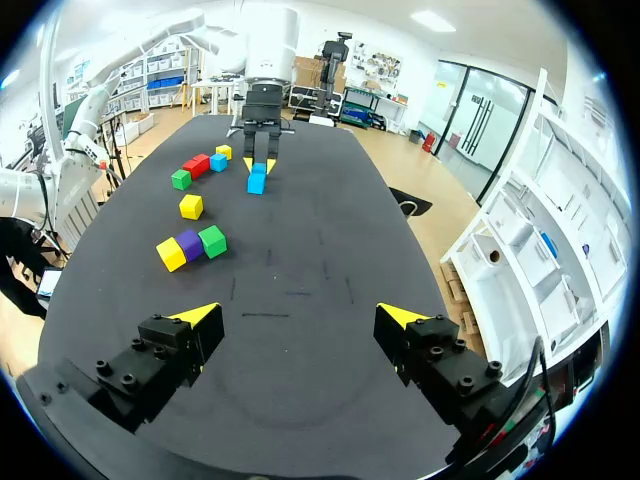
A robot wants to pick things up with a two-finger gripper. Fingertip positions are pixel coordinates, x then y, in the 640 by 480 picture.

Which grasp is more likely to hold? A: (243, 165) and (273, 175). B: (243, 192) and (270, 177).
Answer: A

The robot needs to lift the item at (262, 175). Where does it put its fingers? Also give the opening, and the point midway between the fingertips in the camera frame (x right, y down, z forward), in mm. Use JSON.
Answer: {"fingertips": [[246, 179], [271, 179]], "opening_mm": 54, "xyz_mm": [-99, -112, 430]}

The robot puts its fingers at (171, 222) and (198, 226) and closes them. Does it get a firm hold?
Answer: No

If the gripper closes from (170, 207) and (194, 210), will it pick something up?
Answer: No

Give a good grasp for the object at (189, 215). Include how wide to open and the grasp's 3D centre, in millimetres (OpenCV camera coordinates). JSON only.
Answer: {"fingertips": [[180, 220], [204, 202]], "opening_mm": 59, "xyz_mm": [-197, -37, 330]}

